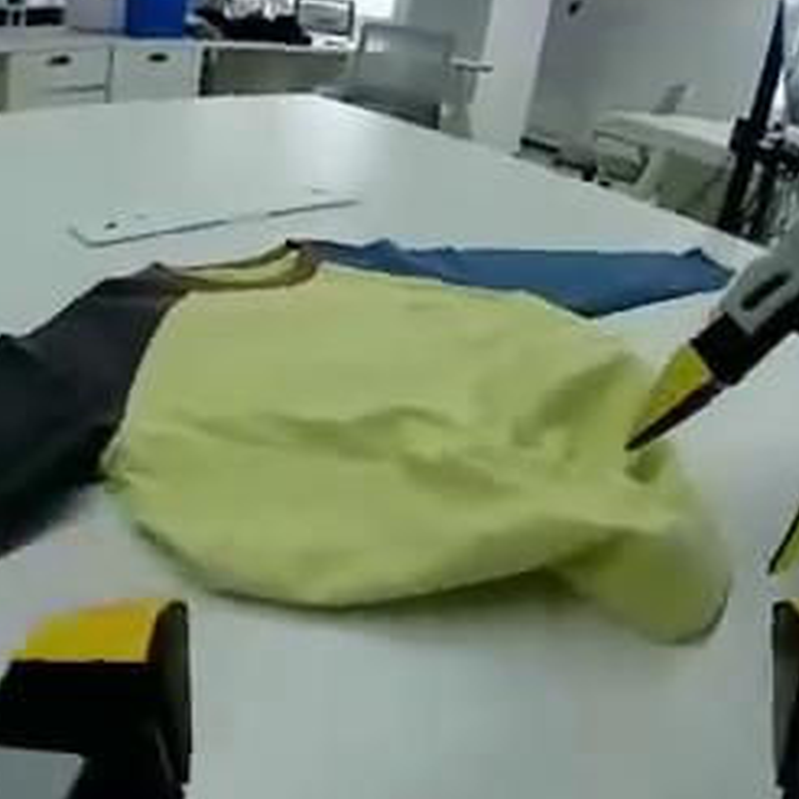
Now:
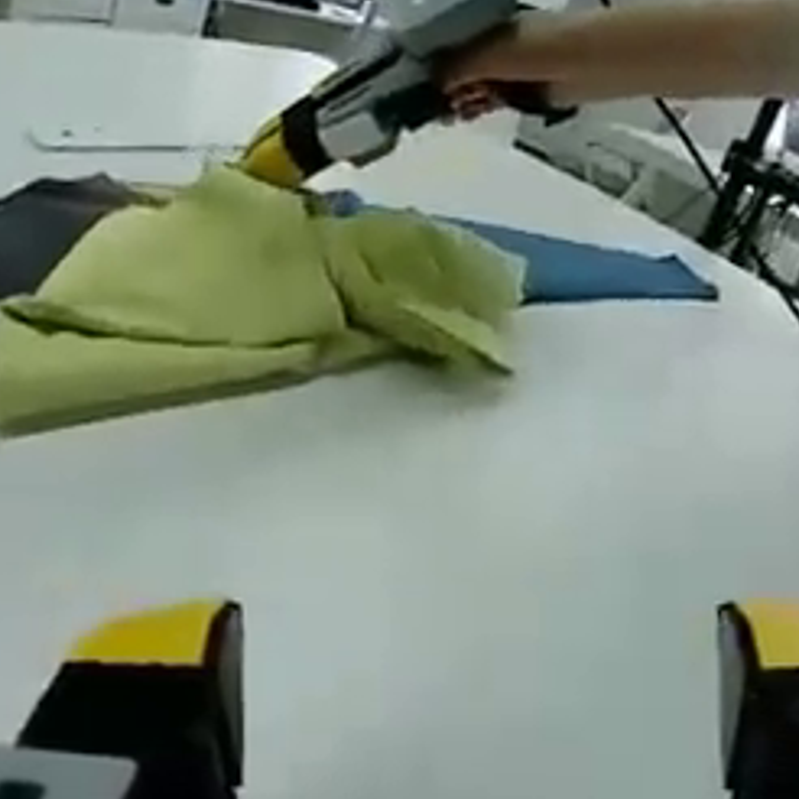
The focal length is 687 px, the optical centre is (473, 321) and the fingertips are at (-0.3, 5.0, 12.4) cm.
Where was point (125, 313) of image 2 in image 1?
[216, 404]
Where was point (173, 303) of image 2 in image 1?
[258, 387]
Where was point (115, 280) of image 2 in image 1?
[198, 372]
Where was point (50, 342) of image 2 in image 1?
[161, 444]
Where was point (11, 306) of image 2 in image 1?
[119, 418]
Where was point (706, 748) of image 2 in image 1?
[758, 748]
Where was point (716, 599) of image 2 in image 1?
[771, 597]
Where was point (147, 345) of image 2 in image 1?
[248, 433]
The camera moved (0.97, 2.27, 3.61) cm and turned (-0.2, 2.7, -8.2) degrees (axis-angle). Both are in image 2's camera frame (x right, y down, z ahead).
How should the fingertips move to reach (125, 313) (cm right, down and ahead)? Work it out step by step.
Same point in image 1: (216, 404)
Lens distortion: too large to triangulate
Depth ~ 26.4 cm
Right of the camera ~ -14.8 cm
Down from the camera ~ -0.3 cm
From the fingertips = (right, down, depth) - fingertips = (-14.8, -0.3, 26.4) - (-0.3, 5.0, 12.4) = (-14.5, -5.3, 14.0) cm
Between the fingers? no
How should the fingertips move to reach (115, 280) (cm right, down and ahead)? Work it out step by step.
Same point in image 1: (198, 372)
Lens distortion: too large to triangulate
Depth ~ 28.4 cm
Right of the camera ~ -16.4 cm
Down from the camera ~ -1.8 cm
From the fingertips = (right, down, depth) - fingertips = (-16.4, -1.8, 28.4) - (-0.3, 5.0, 12.4) = (-16.1, -6.8, 16.0) cm
Between the fingers? no
